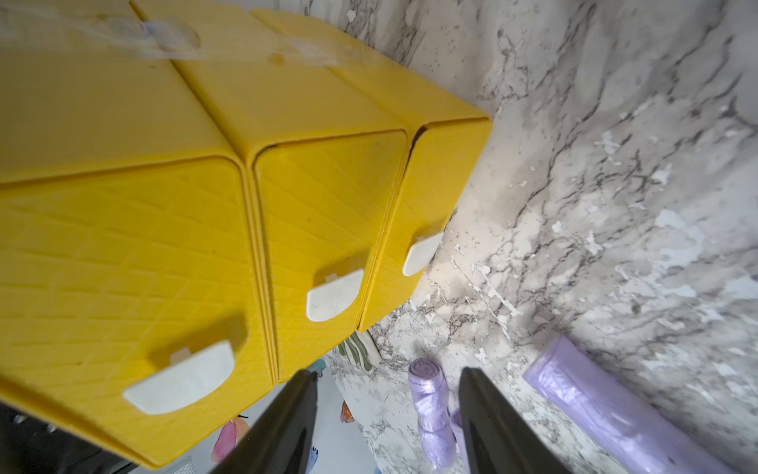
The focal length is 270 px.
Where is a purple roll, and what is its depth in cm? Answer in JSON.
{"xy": [627, 428], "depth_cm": 13.9}
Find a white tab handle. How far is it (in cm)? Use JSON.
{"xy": [169, 390], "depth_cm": 10.5}
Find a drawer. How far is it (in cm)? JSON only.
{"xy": [325, 181], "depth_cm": 10.1}
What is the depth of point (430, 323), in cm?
28.2
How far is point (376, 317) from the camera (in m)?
0.23
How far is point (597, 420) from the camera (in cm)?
14.7
